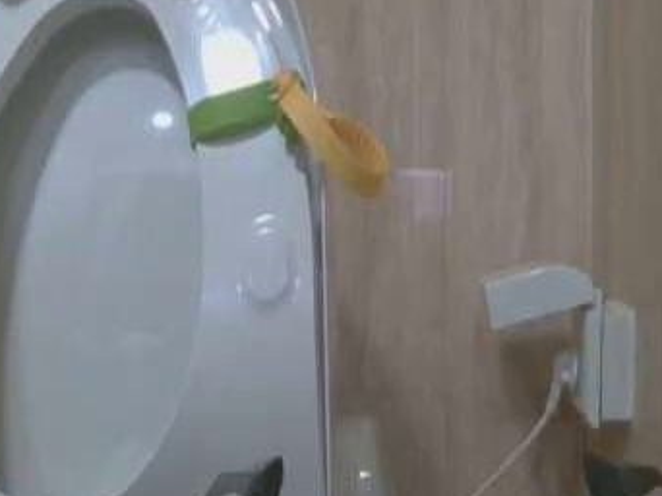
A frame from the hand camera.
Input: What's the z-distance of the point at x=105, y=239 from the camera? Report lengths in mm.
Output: The depth is 541 millimeters.
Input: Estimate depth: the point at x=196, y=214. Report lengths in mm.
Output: About 532 millimeters.
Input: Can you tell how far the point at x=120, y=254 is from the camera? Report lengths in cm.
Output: That's 53.7 centimeters.
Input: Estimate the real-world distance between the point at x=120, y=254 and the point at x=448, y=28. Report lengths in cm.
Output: About 33.3 centimeters apart.
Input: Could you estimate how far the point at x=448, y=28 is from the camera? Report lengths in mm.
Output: Its depth is about 603 millimeters.
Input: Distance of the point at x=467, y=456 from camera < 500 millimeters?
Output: No
